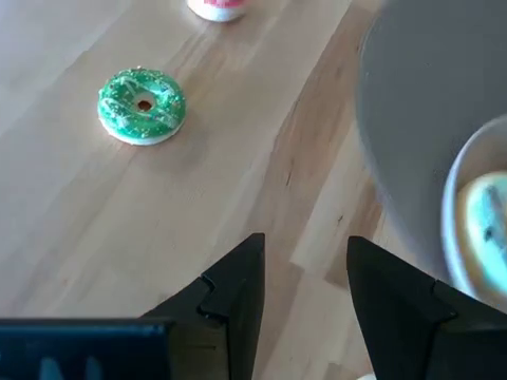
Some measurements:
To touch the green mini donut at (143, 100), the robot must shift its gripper 9.3 centimetres left, 3.9 centimetres up and 11.1 centimetres forward.
